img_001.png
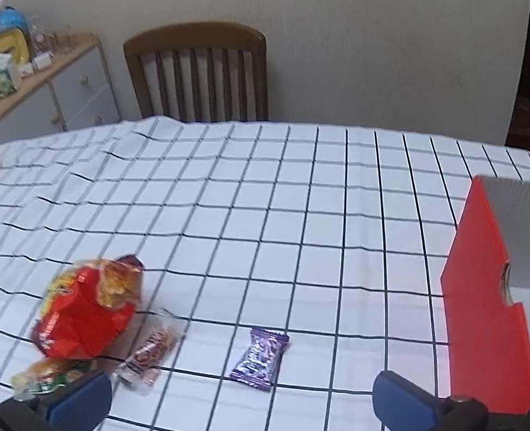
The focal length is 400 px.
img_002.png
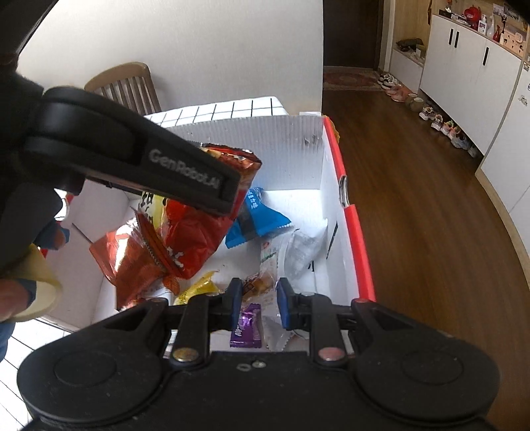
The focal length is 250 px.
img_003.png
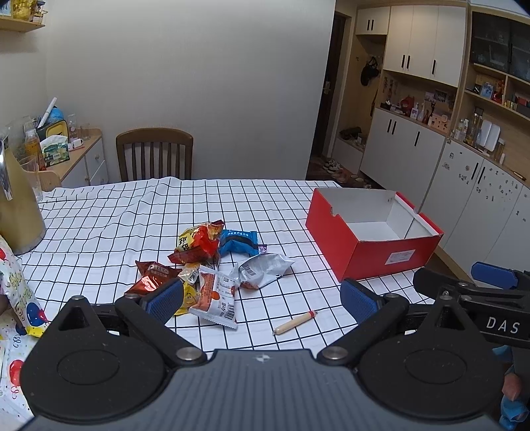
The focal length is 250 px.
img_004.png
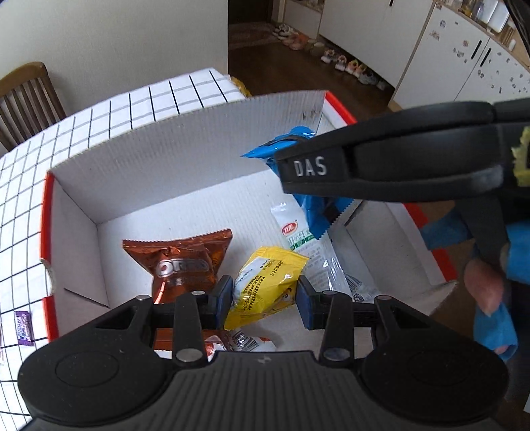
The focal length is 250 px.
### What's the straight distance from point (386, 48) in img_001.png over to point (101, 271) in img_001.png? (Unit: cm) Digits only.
102.8

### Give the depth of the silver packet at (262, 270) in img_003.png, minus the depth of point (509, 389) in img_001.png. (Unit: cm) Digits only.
29.8

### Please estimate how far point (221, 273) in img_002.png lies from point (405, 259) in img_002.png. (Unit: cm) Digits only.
101.7

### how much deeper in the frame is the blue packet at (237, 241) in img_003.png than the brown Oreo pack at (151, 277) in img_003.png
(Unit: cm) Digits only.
12.9

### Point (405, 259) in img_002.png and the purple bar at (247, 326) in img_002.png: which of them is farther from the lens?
point (405, 259) in img_002.png

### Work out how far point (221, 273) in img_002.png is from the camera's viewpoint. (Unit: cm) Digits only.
24.6

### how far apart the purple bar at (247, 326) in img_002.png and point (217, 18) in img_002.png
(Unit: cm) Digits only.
109.4

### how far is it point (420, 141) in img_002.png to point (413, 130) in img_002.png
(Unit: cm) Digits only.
14.5

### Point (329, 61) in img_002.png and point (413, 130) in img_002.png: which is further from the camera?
point (329, 61) in img_002.png

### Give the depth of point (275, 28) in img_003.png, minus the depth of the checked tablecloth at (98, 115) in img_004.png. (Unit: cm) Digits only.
69.5

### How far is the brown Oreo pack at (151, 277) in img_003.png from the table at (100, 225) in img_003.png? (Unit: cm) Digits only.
26.9

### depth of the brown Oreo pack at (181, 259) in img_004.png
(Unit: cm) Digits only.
15.6

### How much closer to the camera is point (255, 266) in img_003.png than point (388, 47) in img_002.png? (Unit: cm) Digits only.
137.9

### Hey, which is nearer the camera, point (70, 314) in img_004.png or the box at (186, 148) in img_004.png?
point (70, 314) in img_004.png

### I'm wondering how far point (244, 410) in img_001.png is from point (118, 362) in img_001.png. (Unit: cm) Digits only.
10.3

